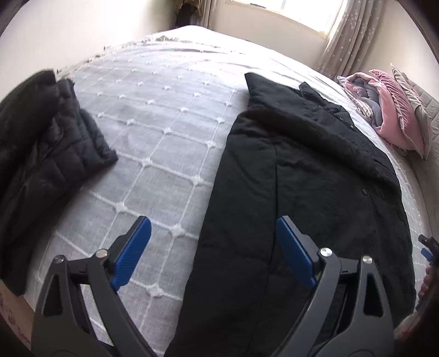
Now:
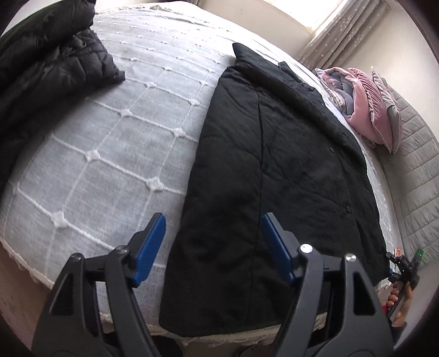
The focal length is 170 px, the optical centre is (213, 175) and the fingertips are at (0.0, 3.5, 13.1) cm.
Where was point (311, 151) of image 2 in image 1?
[339, 210]
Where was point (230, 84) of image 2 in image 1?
[241, 144]
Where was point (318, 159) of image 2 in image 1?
[347, 215]
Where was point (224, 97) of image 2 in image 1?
[231, 173]
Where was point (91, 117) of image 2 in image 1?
[88, 213]
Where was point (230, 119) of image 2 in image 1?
[236, 210]
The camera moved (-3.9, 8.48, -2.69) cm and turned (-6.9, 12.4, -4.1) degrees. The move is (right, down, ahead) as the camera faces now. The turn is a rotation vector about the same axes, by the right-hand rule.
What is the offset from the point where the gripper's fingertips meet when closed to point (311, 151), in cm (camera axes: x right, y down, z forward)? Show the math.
In image 1: (339, 210)
Lens distortion: too large to triangulate
Depth ≈ 28.0 cm
Right of the camera ≈ 18.5 cm
Down from the camera ≈ -4.5 cm
Offset = (right, down, depth) - fingertips = (18.5, -4.5, 28.0) - (0.0, 3.5, 13.1) = (18.5, -8.0, 14.9) cm
If I closed now, would that point be between the fingertips? no
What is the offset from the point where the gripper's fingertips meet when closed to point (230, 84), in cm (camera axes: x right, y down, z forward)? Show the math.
In image 1: (241, 144)
Lens distortion: too large to triangulate
Depth ≈ 26.2 cm
Right of the camera ≈ 3.1 cm
Down from the camera ≈ -15.6 cm
Offset = (right, down, depth) - fingertips = (3.1, -15.6, 26.2) - (0.0, 3.5, 13.1) = (3.1, -19.1, 13.1) cm
If I closed now, would that point be between the fingertips? no
